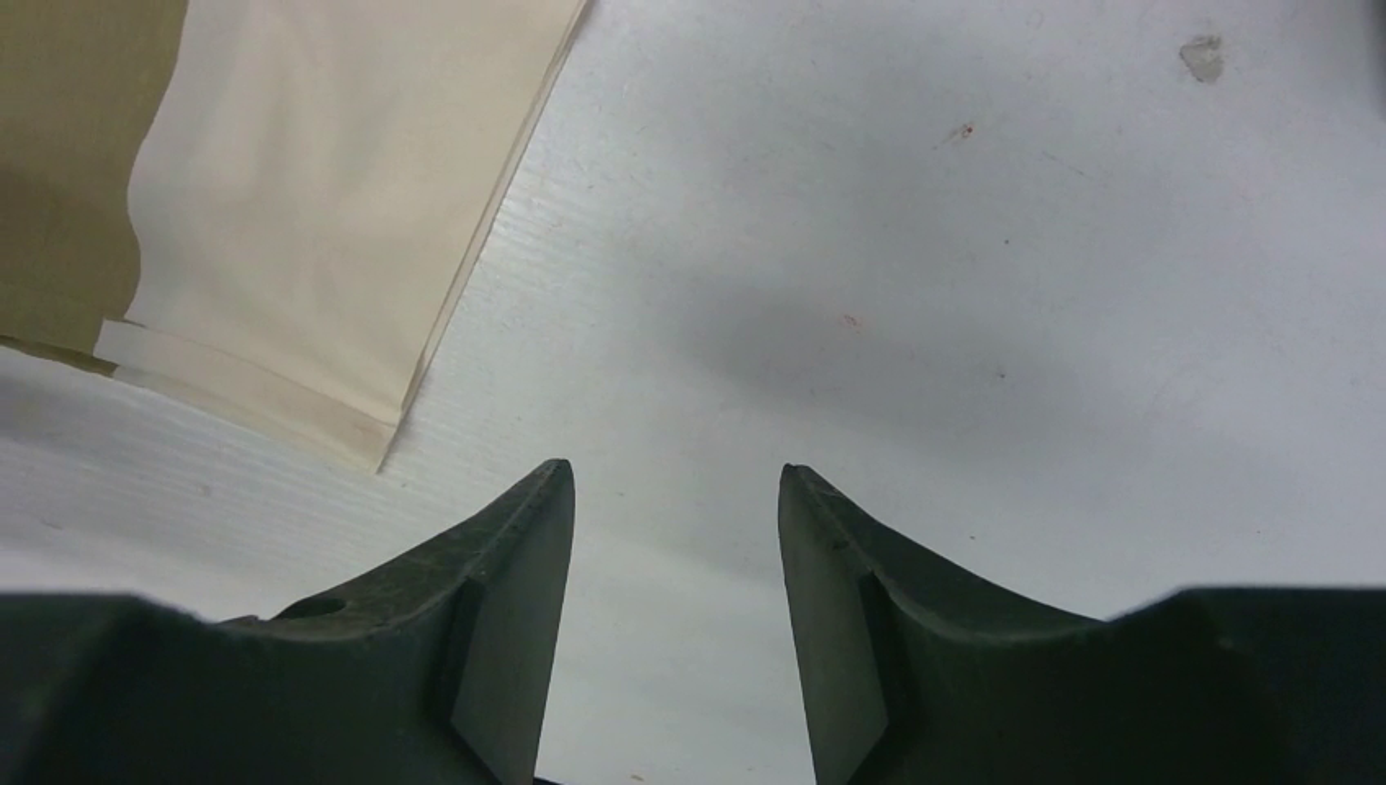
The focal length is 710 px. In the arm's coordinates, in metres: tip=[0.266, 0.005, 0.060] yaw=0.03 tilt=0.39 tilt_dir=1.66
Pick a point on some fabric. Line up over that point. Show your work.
Fabric: at (334, 138)
Going straight down, the gripper lands at: (680, 366)
Error right in the picture ≈ -0.083 m
Error up in the picture ≈ 0.061 m
Picture right, in the arm's axes = (cos(yaw), sin(yaw)) = (cos(0.03), sin(0.03)) = (1.000, 0.030)
Picture up, in the arm's axes = (-sin(yaw), cos(yaw)) = (-0.030, 1.000)
Move = error right × picture right + error up × picture up = -0.083 × (1.000, 0.030) + 0.061 × (-0.030, 1.000) = (-0.085, 0.059) m
Target = tip + move = (0.266, 0.005) + (-0.085, 0.059) = (0.181, 0.064) m
Distance to move = √((-0.085)² + 0.059²) = 0.103 m
Lined up before moving (within 0.02 m)? 0.103 ≥ 0.02, so no
